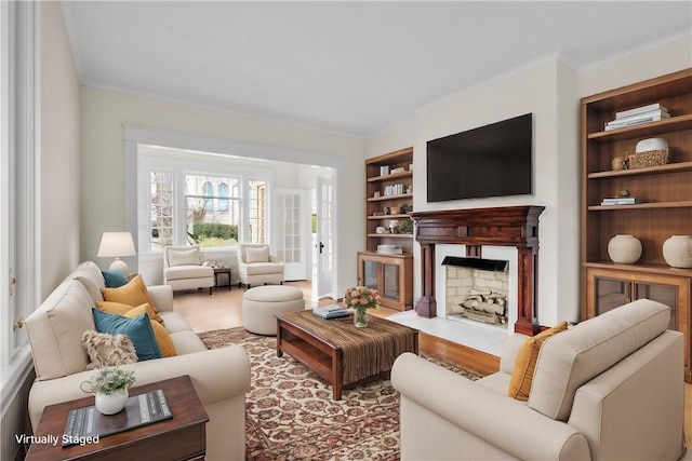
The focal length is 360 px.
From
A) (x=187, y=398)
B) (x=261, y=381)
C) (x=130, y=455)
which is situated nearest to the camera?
(x=130, y=455)

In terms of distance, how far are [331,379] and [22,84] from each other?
2.41 metres

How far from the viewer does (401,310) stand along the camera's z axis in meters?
4.98

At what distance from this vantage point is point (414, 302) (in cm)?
499

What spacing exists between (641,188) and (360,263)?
3.61 meters

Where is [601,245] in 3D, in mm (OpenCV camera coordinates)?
(2545, 151, 3570)

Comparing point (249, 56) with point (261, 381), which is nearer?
point (261, 381)

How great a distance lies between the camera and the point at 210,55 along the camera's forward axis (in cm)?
322

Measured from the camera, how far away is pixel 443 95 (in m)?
4.19

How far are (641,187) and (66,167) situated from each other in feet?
16.2

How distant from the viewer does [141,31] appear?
285 centimetres

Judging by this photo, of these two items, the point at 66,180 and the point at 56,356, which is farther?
the point at 66,180

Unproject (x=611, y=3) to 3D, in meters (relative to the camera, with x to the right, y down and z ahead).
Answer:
(1.85, -1.58, 2.50)

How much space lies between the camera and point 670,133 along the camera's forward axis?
315 centimetres

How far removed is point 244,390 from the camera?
1.64 metres

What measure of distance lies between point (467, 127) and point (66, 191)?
388cm

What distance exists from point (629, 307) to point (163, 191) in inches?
279

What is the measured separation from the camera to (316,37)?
2918 mm

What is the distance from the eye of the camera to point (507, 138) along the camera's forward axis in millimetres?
3656

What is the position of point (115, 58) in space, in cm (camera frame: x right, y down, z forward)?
(-210, -157, 327)

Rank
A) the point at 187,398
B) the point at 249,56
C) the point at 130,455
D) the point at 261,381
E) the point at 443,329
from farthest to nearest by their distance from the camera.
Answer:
the point at 443,329 → the point at 249,56 → the point at 261,381 → the point at 187,398 → the point at 130,455

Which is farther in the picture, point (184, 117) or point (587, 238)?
point (184, 117)

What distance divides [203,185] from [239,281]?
207cm
